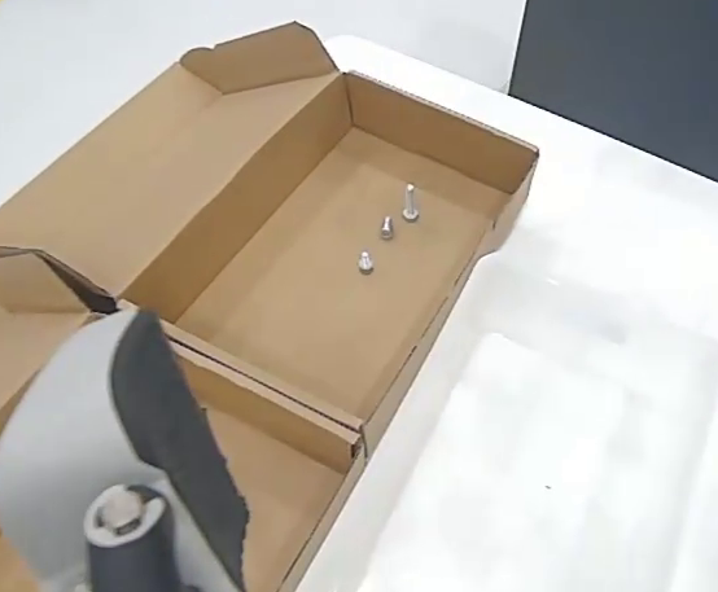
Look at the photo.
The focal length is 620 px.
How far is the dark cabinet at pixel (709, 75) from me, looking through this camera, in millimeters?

1112 mm

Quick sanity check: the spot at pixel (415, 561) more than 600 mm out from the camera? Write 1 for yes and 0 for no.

0

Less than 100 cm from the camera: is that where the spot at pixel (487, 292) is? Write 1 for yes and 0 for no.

1

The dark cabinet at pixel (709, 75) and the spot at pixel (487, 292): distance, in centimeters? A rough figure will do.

89 cm

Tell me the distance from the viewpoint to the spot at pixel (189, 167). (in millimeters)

633 mm

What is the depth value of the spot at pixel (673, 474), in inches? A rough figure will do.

18 in

